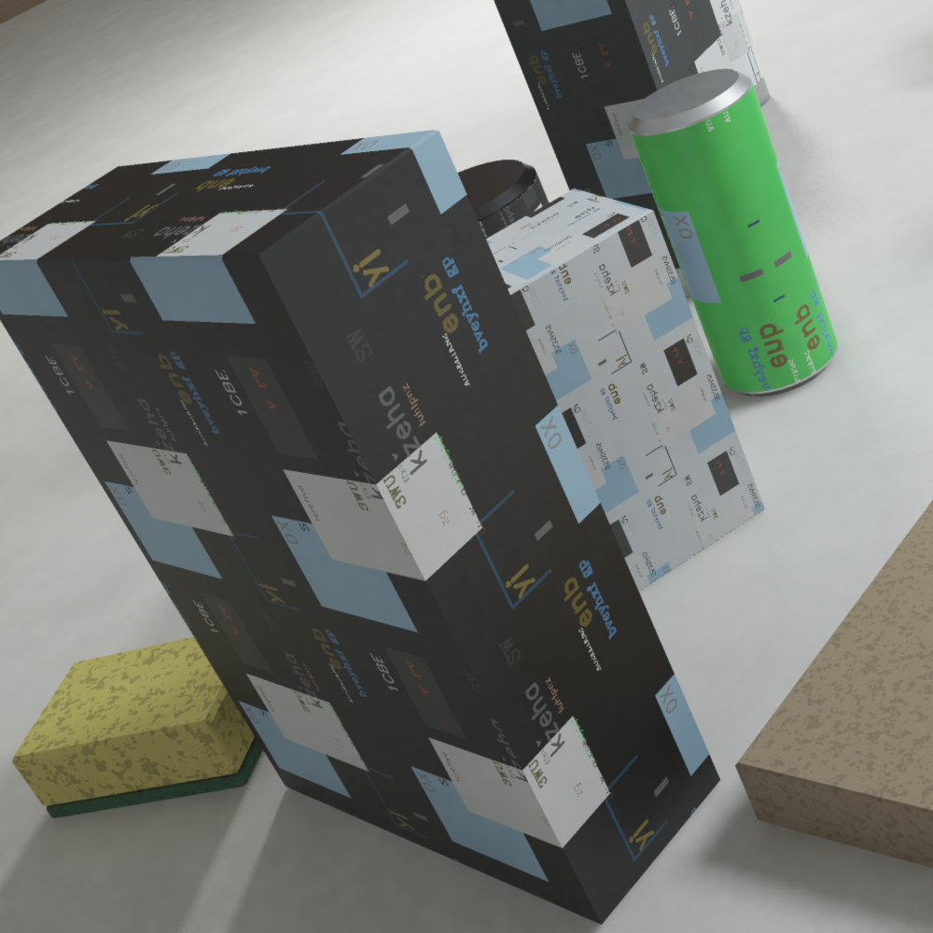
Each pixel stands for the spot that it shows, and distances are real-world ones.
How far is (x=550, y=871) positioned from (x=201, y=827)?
17.2cm

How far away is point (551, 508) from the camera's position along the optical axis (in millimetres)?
410

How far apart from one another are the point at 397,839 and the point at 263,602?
0.103 metres

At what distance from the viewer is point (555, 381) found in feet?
1.750

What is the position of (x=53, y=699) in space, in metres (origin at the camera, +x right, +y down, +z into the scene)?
(-0.169, 0.095, 0.618)

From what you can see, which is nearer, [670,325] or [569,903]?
[569,903]

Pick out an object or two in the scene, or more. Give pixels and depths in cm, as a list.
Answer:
- sponge [136,732]: 57.0 cm

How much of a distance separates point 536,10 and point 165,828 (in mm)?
414

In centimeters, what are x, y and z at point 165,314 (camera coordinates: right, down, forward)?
(-7.8, -3.9, 39.0)

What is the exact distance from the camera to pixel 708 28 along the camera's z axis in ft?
2.459

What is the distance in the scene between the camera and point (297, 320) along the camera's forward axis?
349mm

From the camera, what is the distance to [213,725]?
1.834ft

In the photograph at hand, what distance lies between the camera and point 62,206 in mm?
472

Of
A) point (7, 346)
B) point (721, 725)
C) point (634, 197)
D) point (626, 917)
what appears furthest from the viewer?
point (7, 346)

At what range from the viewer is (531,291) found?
0.519m

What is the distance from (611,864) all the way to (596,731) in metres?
0.042

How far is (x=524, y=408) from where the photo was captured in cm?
40.0

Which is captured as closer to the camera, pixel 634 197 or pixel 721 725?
pixel 721 725
